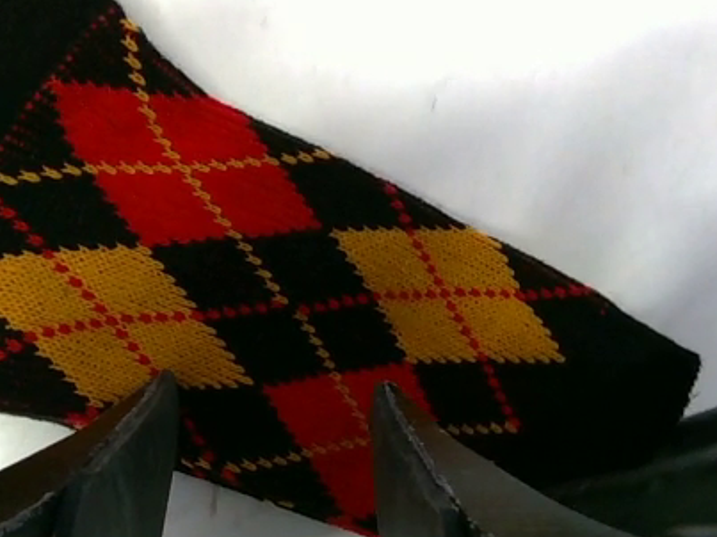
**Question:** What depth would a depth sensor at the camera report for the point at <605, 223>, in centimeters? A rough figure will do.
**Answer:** Depth: 19 cm.

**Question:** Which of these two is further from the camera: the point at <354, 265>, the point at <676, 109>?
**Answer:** The point at <676, 109> is further away.

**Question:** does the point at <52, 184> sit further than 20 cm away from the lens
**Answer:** no

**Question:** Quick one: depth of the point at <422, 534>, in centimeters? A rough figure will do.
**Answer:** Looks like 9 cm.

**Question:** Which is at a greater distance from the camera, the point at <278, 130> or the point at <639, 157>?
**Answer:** That's the point at <639, 157>.

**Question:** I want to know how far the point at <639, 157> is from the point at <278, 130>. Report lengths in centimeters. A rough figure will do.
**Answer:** I get 10 cm.

